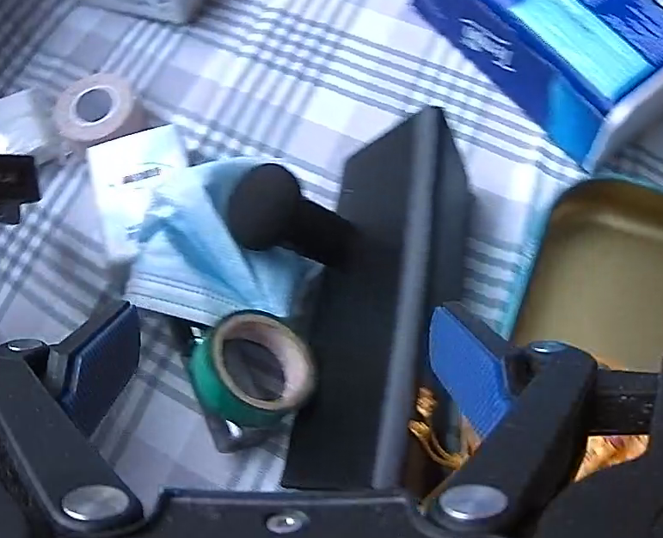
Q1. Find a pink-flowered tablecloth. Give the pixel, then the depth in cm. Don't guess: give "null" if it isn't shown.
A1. null

Q2. how far point (377, 69) from point (333, 265)
Answer in cm.
A2. about 13.9 centimetres

Q3. Depth-wise, which is further back, point (27, 101) or the green tape roll? Don't guess: give "null" if it isn't shown.
A3. point (27, 101)

Q4. Next, the distance between point (580, 296) and point (190, 189). Answer in cm.
A4. about 19.1 centimetres

